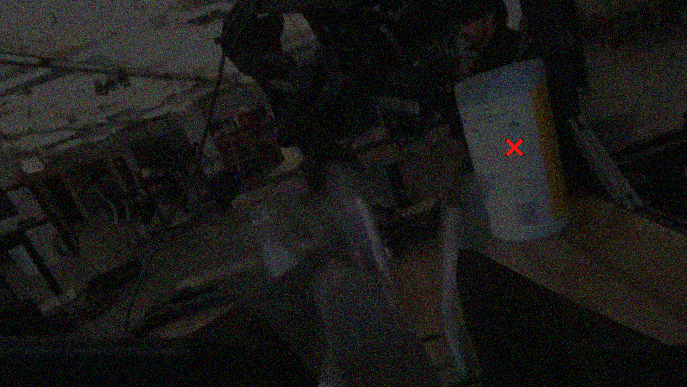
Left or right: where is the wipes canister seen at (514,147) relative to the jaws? right
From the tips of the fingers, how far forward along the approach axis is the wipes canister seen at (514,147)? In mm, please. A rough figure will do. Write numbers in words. three hundred thirty-five millimetres
